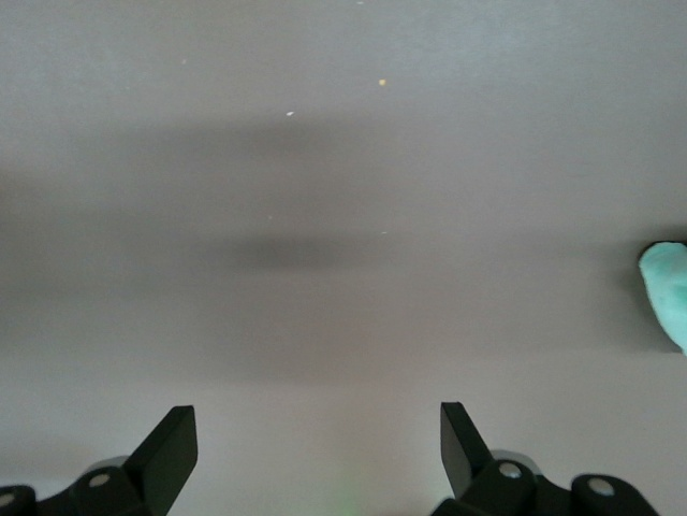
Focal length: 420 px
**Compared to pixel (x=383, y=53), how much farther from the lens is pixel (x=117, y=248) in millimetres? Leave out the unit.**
87

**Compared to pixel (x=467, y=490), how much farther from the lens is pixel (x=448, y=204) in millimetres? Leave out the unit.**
282

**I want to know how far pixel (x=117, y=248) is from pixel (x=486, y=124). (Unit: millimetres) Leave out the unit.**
373

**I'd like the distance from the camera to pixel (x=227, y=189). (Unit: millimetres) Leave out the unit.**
388

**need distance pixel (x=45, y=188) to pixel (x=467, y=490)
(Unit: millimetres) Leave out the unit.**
456

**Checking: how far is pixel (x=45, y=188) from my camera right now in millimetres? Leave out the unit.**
399

